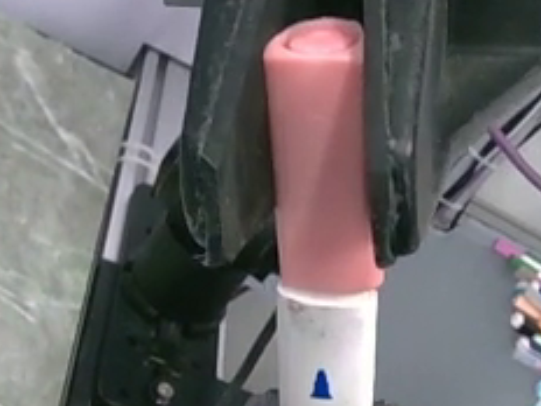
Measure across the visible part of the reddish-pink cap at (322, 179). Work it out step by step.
True size ~ 3.2 cm
Endpoints: (310, 22), (332, 296)
Size in pixels = sqrt((332 - 310)**2 + (296 - 22)**2) = 275 px
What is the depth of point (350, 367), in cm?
11.9
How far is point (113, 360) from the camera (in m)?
0.512
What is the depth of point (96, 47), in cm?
76.6
